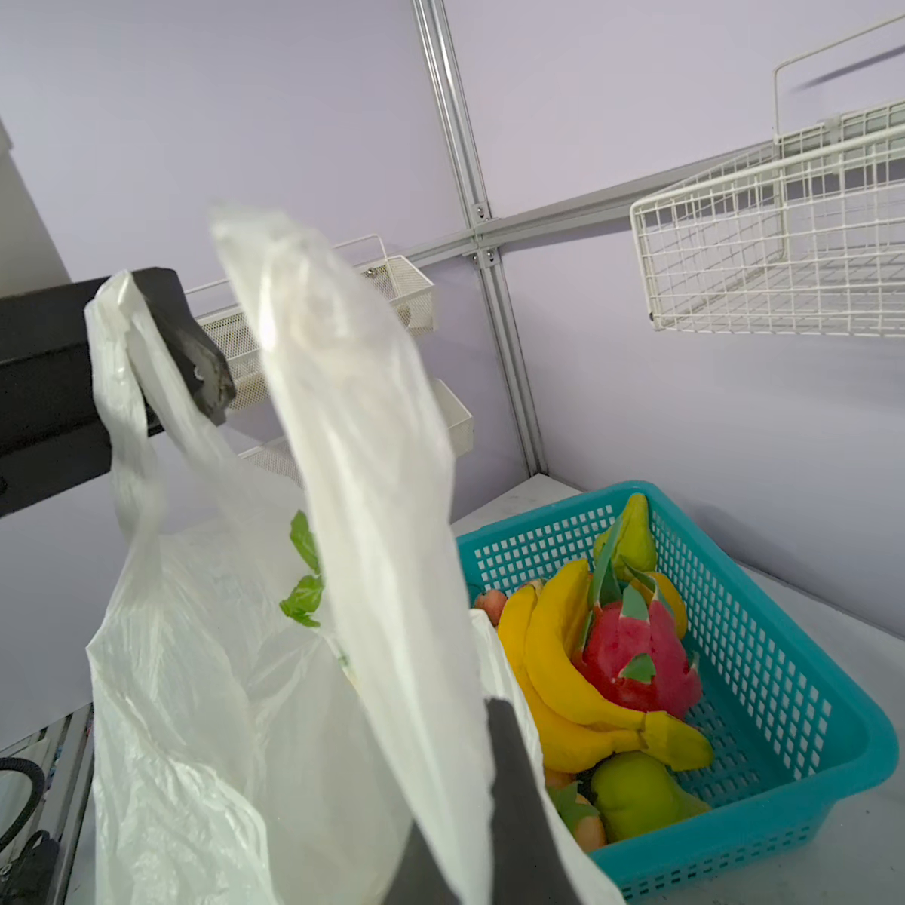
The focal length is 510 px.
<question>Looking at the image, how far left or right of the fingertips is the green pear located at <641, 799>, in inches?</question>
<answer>4.3 to the right</answer>
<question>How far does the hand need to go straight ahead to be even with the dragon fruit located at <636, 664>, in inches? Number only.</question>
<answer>7.7</answer>
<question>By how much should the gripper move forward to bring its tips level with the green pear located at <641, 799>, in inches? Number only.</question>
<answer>5.0</answer>
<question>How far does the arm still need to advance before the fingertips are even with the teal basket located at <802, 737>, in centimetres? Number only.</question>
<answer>15.8</answer>
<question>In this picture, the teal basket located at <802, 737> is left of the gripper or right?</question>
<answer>right</answer>
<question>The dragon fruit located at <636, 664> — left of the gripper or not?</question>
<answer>no</answer>
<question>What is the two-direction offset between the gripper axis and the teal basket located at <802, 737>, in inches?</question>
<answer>8.9 to the right, 9.4 down</answer>
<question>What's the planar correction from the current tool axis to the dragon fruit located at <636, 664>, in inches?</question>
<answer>4.8 to the right, 8.5 down</answer>
